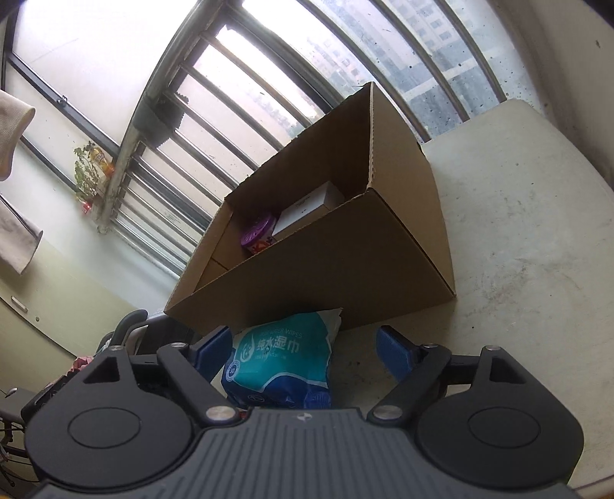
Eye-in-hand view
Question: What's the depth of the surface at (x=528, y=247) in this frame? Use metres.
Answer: Roughly 0.142 m from the viewpoint.

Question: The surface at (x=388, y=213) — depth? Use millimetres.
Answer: Looks like 128 mm.

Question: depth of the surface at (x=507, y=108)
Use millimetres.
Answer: Around 221 mm.

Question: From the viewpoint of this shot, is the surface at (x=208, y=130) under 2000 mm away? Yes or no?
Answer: yes

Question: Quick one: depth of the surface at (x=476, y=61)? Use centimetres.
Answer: Estimated at 42.0 cm.

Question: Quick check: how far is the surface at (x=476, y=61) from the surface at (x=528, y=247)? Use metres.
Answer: I get 0.547 m.

